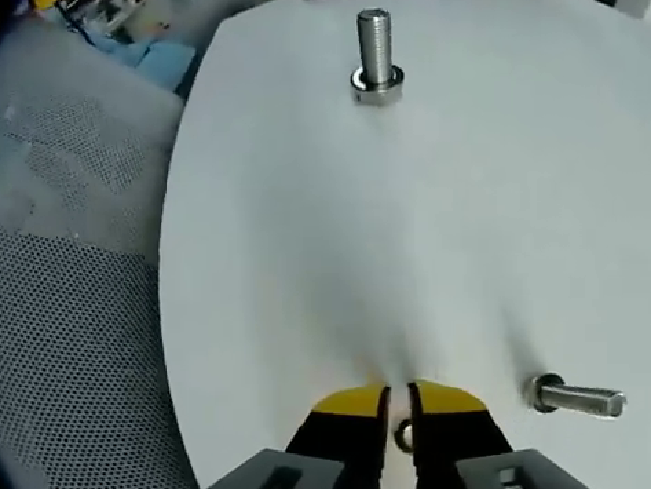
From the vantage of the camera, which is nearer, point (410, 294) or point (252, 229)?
point (410, 294)

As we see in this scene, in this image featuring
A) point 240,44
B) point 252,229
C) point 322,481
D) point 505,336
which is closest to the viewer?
point 322,481

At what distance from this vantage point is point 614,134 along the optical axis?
13.0cm

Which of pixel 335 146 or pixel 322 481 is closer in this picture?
pixel 322 481

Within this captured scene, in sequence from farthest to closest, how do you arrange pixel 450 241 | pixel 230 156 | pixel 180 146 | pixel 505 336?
pixel 180 146
pixel 230 156
pixel 450 241
pixel 505 336

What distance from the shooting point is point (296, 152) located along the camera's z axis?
17.9cm

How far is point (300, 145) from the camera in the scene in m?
0.181

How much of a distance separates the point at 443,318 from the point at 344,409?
6.6 cm

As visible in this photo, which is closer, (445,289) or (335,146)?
(445,289)

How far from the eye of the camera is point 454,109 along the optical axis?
165mm

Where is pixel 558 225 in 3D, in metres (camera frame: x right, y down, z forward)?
(0.125, -0.012, 0.121)

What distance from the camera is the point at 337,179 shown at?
163 mm

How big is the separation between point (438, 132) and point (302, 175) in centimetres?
8.7

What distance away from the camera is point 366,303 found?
5.24 inches

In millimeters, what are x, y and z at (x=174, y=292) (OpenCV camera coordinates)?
(-97, 29, 165)

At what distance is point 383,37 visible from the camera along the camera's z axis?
0.443ft

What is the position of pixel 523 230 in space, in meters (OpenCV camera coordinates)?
(0.102, -0.008, 0.126)

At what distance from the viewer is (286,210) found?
0.164 meters

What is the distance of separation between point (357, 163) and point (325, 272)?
0.066 meters

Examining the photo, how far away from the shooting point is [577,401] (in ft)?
0.195

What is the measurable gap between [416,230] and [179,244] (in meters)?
0.148

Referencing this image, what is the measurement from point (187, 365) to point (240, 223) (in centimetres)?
8.9

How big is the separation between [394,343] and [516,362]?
59mm
